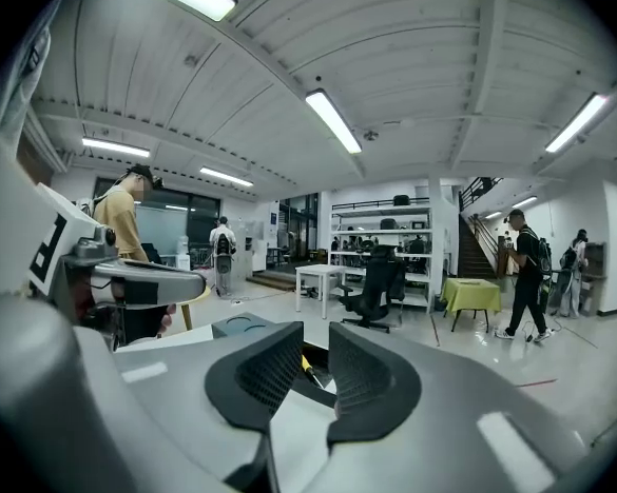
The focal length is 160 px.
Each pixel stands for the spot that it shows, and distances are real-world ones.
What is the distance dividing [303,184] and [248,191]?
191.1cm

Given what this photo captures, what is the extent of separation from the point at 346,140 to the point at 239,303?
3.288 meters

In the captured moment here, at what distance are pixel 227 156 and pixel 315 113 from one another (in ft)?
6.561

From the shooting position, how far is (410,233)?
2.523 meters

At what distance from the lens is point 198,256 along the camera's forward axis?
4.360 m

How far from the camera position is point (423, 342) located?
1455mm

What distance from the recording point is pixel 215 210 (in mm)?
4823

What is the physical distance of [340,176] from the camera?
12.564ft

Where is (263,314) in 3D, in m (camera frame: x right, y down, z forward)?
(-0.756, 1.119, 2.473)

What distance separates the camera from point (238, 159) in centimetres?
294.1

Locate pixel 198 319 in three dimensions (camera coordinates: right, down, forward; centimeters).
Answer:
(-168.4, 110.8, 205.6)

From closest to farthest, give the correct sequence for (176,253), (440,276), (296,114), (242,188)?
(296,114) → (440,276) → (176,253) → (242,188)

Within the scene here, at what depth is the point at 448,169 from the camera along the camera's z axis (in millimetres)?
2353

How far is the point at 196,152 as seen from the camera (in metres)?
2.248

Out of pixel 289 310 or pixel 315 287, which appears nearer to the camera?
pixel 289 310

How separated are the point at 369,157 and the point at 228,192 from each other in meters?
4.223

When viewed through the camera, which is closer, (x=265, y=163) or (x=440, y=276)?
(x=440, y=276)
